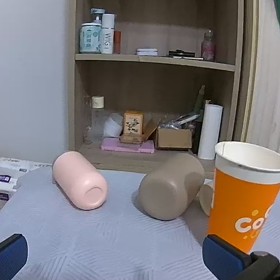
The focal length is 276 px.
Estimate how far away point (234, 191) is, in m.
0.262
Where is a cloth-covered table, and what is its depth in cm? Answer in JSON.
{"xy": [109, 255], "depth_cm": 32.1}
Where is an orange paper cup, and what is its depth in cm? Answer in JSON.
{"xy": [244, 196], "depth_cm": 25.7}
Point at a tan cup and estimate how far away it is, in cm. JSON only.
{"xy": [169, 190], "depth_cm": 36.3}
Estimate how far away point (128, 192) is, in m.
0.467
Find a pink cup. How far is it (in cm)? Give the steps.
Location: (79, 185)
Opposite edges: (65, 196), (94, 166)
Span in the image = √((94 - 65)² + (196 - 166)²) = 42 px
Actual span ≈ 6.2 cm
Distance = focal length · actual span / span in the image = 276 · 6.2 / 42 = 40.7 cm
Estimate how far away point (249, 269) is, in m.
0.081
